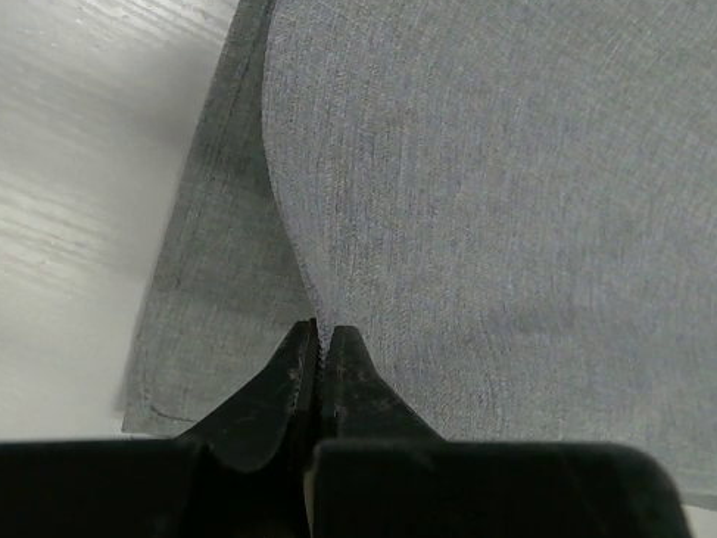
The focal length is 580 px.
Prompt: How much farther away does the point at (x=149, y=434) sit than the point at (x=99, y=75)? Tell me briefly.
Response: 4.7 centimeters.

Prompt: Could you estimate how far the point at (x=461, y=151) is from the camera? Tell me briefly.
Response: Somewhere near 23.3 centimeters.

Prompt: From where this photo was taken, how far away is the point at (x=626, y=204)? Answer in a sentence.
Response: I'd estimate 26.5 centimeters.

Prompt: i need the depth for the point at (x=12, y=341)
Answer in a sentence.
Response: That's 22.0 centimeters.

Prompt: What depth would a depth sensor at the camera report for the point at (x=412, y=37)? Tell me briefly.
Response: 21.5 centimeters or so.

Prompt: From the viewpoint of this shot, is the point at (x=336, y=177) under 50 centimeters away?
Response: yes

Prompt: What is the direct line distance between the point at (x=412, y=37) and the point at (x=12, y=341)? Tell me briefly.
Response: Around 19.2 centimeters.

